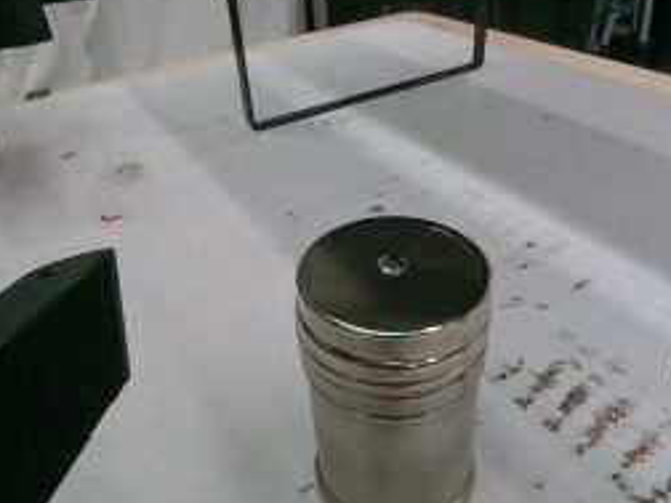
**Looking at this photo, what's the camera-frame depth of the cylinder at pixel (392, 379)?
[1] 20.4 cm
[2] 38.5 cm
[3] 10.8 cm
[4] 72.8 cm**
[3]

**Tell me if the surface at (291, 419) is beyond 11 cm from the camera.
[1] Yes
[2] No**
[1]

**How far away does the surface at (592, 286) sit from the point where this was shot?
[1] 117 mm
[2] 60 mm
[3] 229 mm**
[3]

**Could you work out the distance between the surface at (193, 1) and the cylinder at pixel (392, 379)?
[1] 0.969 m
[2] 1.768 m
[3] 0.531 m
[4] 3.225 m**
[2]

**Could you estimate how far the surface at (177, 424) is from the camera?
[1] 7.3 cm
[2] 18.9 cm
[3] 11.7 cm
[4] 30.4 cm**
[2]

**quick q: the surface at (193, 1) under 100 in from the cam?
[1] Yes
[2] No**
[1]

